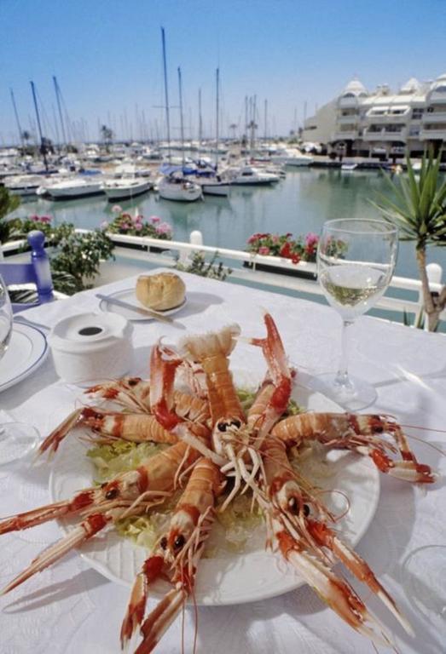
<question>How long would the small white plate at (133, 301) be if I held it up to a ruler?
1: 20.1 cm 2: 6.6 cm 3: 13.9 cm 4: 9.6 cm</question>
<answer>3: 13.9 cm</answer>
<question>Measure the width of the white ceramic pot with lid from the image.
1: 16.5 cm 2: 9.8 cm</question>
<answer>2: 9.8 cm</answer>
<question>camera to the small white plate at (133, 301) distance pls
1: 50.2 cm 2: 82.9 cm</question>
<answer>2: 82.9 cm</answer>
